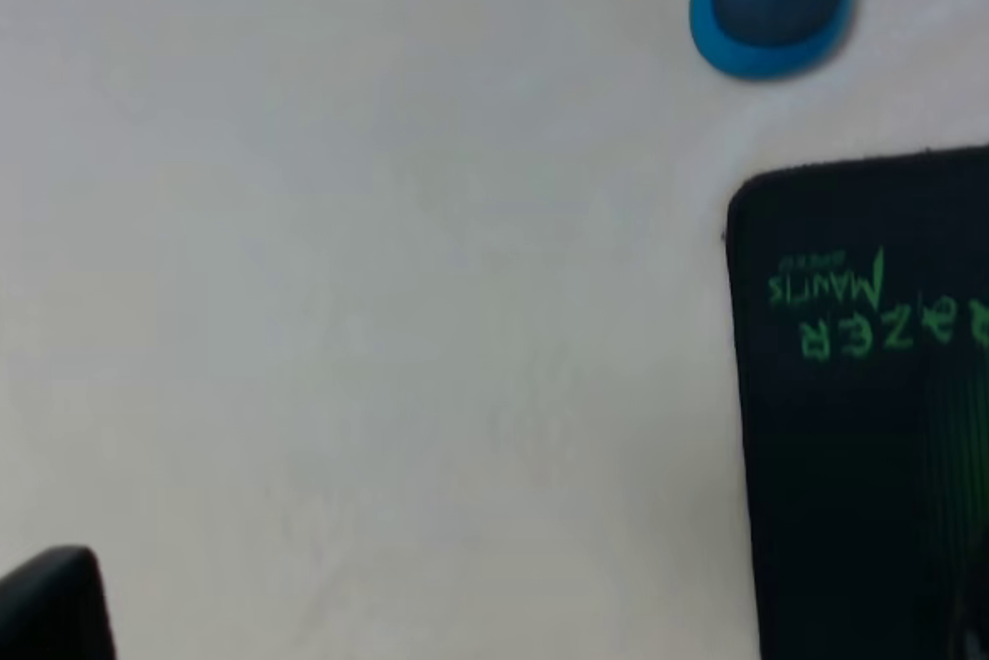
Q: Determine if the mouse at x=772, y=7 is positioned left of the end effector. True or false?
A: False.
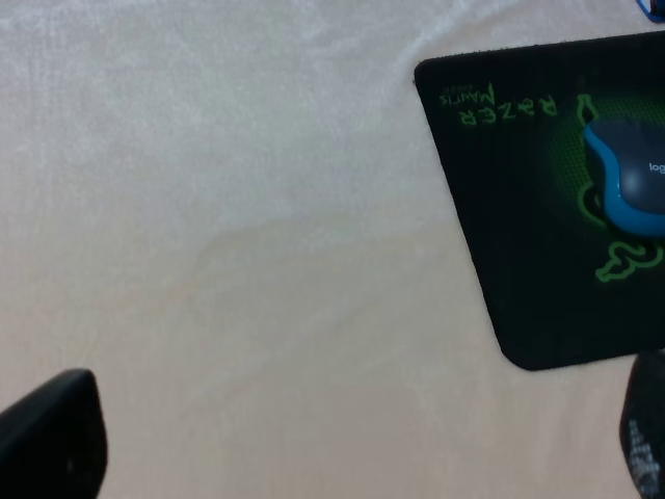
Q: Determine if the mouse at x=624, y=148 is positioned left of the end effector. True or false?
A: False.
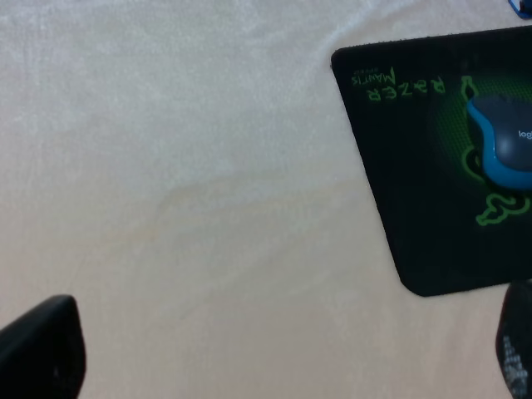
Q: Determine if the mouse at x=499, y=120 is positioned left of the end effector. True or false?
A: False.
